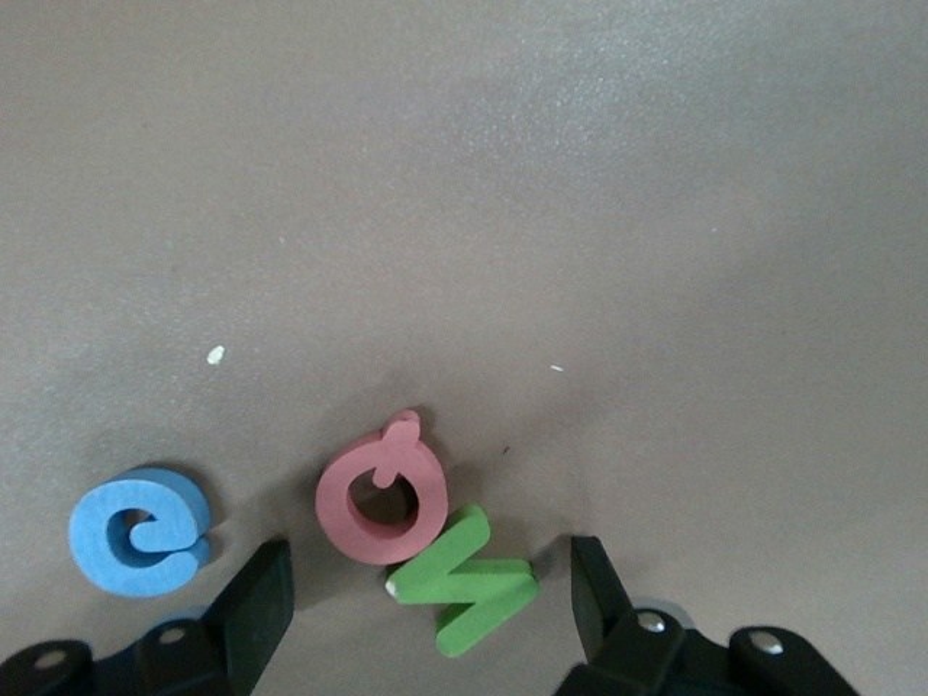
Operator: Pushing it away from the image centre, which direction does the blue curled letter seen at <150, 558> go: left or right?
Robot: left
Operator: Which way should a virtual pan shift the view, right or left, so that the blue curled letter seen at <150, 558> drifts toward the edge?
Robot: right
